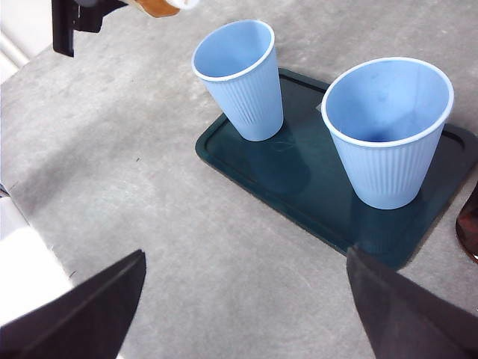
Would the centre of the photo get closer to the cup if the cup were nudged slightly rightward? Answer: no
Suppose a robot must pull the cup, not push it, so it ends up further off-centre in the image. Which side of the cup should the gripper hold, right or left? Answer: right
